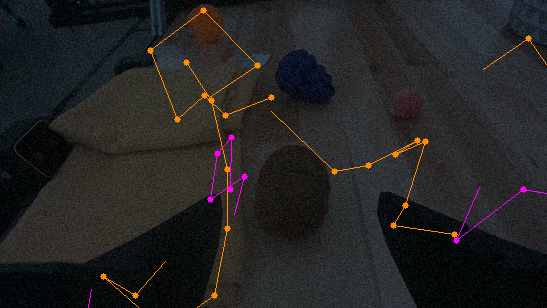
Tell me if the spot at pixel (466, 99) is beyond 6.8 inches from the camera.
yes
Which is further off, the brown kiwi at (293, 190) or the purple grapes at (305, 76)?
purple grapes
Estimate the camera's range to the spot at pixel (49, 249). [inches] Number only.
8.1
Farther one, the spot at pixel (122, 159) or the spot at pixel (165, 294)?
spot at pixel (122, 159)
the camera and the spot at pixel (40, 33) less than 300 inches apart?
yes
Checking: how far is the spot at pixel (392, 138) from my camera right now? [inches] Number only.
9.9
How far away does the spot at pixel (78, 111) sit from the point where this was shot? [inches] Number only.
11.0
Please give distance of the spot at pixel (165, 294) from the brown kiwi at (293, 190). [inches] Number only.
4.6
